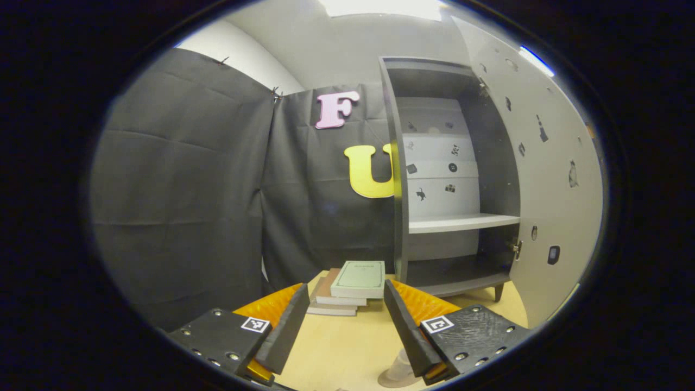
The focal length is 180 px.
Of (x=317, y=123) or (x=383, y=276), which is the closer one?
(x=383, y=276)

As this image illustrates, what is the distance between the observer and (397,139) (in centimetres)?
39.7

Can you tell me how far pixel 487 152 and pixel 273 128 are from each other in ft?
3.98

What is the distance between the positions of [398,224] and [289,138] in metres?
0.87

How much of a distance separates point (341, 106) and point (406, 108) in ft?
1.55

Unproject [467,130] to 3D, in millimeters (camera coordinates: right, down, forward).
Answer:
(565, -358, 607)

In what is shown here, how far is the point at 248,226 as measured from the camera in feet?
2.63

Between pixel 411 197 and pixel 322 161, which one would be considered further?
pixel 322 161

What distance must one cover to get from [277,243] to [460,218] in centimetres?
90.2

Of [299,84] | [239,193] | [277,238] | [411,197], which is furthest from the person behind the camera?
[299,84]

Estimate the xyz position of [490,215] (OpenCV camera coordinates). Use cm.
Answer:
(48.4, 7.0, 43.2)

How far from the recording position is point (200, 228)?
20.97 inches

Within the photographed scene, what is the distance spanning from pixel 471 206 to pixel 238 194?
1093 mm

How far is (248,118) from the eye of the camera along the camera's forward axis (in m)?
0.87

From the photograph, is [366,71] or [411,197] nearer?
[411,197]

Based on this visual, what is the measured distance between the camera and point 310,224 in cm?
90.6

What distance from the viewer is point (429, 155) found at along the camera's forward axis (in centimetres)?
65.1

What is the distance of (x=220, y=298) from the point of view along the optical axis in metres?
0.51

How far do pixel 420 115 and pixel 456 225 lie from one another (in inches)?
23.90

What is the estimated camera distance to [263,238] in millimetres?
895

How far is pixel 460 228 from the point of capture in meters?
0.35

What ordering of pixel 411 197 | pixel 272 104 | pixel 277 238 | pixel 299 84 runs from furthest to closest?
1. pixel 299 84
2. pixel 272 104
3. pixel 277 238
4. pixel 411 197

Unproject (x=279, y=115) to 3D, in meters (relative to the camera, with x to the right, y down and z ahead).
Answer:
(-0.475, -0.656, 1.029)
